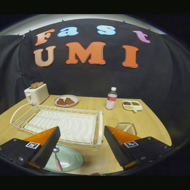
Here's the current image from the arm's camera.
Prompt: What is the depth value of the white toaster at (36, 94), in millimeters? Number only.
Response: 513

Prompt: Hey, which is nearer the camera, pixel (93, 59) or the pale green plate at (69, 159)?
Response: pale green plate at (69, 159)

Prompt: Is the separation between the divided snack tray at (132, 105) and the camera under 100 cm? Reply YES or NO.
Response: YES

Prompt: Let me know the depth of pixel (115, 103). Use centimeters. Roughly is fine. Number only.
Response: 66

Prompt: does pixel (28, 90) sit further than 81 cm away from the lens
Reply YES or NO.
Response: NO

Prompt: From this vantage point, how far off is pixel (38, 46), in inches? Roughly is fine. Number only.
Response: 24

